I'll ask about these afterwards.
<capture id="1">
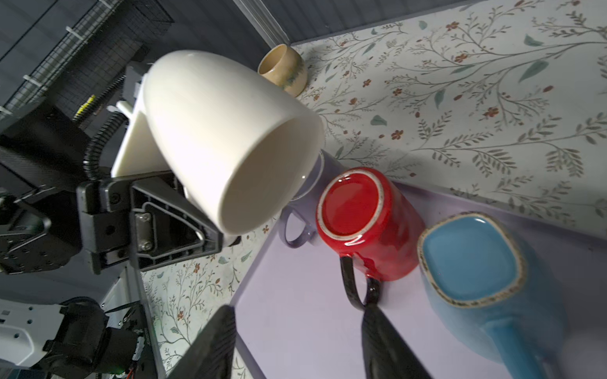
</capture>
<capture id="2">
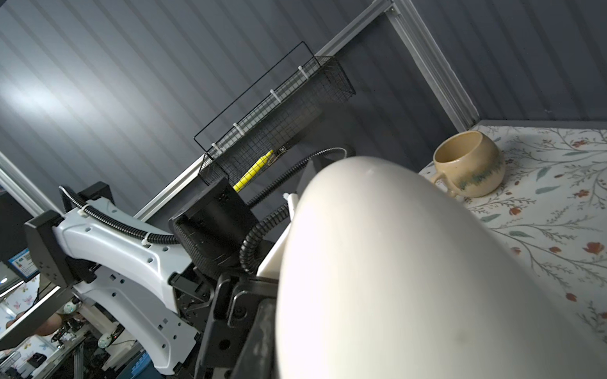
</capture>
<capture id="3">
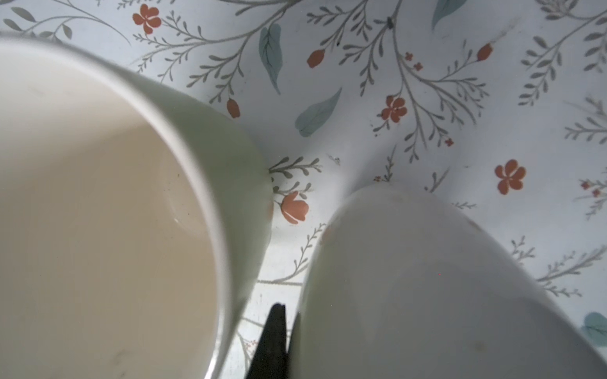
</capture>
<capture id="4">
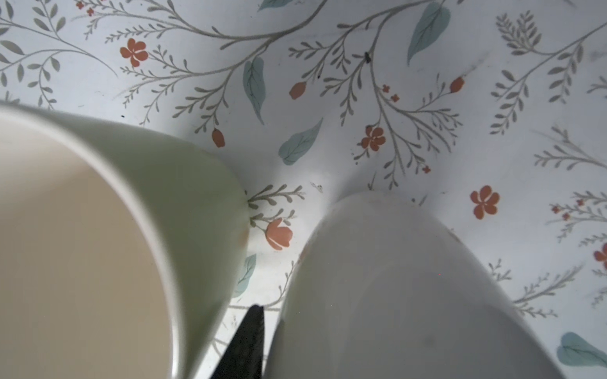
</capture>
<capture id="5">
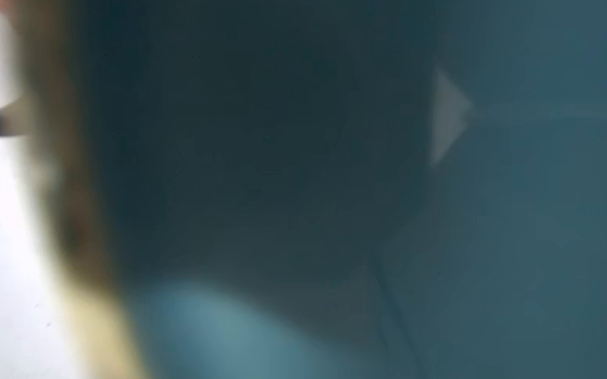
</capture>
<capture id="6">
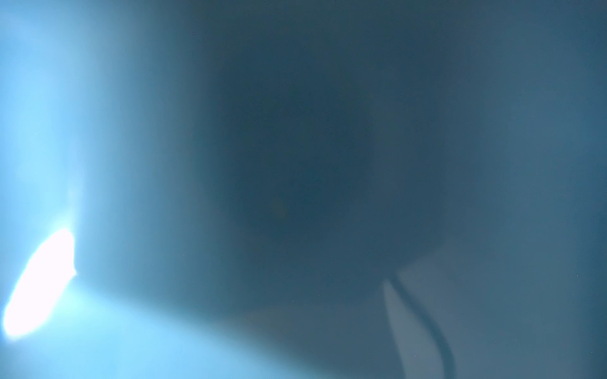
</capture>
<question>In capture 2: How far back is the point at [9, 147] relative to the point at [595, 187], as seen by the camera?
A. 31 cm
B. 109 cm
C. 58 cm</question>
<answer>A. 31 cm</answer>
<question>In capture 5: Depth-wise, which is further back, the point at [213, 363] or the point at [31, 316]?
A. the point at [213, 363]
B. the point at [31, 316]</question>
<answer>B. the point at [31, 316]</answer>
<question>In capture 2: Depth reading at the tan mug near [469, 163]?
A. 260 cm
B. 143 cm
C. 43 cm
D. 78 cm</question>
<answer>C. 43 cm</answer>
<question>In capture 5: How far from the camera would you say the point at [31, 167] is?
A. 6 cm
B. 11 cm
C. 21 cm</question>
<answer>B. 11 cm</answer>
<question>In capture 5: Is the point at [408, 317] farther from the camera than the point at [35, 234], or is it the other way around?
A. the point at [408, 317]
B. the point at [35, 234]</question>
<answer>A. the point at [408, 317]</answer>
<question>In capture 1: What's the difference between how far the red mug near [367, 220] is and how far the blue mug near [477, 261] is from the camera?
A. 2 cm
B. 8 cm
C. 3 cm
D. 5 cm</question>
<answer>B. 8 cm</answer>
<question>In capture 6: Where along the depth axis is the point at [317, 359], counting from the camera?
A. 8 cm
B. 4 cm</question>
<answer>B. 4 cm</answer>
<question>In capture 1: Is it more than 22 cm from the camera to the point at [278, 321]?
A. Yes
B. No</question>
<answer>A. Yes</answer>
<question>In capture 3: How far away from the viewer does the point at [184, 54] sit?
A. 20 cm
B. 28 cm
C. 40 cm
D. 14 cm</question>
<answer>D. 14 cm</answer>
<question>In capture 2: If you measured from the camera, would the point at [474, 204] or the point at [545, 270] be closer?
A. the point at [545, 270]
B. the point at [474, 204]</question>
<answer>A. the point at [545, 270]</answer>
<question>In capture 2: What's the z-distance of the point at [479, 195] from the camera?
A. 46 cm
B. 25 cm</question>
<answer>A. 46 cm</answer>
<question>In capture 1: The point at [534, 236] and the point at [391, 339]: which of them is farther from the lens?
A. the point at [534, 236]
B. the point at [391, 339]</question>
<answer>A. the point at [534, 236]</answer>
